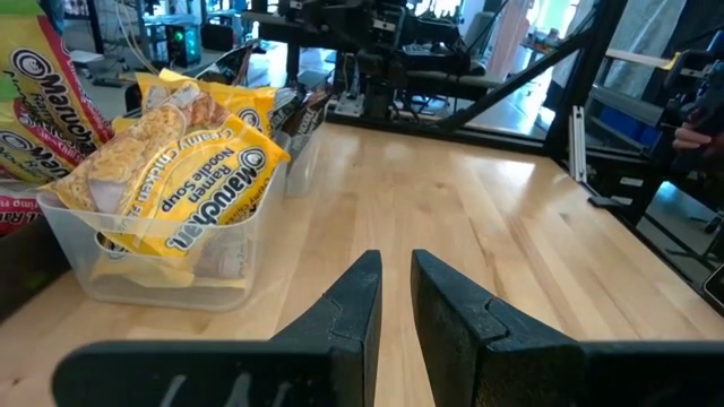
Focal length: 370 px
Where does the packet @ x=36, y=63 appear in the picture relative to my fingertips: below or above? above
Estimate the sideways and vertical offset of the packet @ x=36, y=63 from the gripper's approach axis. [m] 0.240 meters left; 0.063 meters up
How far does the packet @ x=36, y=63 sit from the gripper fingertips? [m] ~0.304 meters
